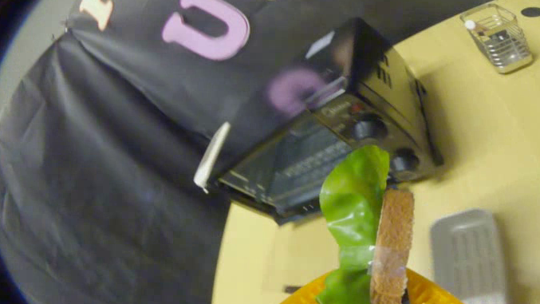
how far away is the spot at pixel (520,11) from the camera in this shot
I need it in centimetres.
30.2

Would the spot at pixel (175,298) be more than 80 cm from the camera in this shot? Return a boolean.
True

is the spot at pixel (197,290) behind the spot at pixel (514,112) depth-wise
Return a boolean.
True

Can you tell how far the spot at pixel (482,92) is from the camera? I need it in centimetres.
31.2

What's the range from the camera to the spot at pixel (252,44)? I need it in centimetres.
77.2

